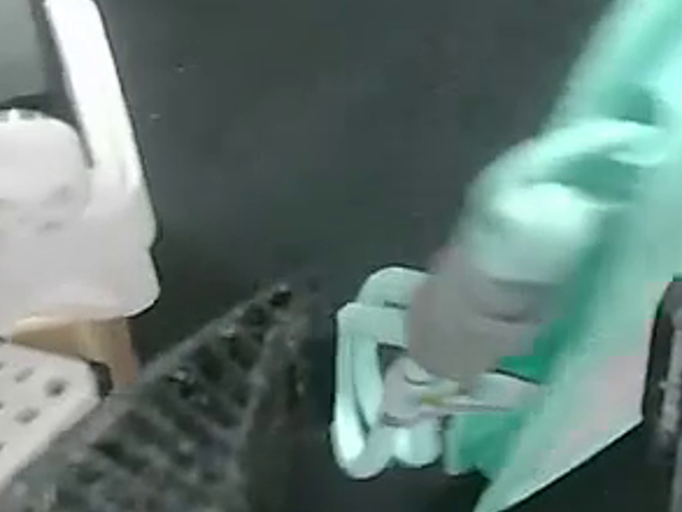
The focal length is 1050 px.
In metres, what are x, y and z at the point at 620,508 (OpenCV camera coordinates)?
(0.075, 0.067, 0.287)

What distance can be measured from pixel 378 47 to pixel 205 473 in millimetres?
249

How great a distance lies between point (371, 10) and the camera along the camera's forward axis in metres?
0.340

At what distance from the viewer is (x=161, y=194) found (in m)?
0.312

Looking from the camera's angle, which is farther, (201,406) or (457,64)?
(457,64)

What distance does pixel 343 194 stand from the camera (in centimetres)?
31.5

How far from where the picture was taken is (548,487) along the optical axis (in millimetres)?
287

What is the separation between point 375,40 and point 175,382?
238 millimetres

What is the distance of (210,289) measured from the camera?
0.302 metres

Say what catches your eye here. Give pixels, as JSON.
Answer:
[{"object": "grey zipper slider", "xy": [499, 273]}, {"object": "mint pull cord", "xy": [375, 415]}]

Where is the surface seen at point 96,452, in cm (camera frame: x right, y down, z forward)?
(-2.3, 1.8, 10.3)

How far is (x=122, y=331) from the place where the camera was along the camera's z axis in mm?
276

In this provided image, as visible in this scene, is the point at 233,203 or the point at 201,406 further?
the point at 233,203

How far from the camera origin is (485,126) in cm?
32.6

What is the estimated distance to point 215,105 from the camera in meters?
0.324

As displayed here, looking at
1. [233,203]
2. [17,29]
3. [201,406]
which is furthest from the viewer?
[233,203]

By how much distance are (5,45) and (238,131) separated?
0.587 ft

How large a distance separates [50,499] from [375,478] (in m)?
0.195
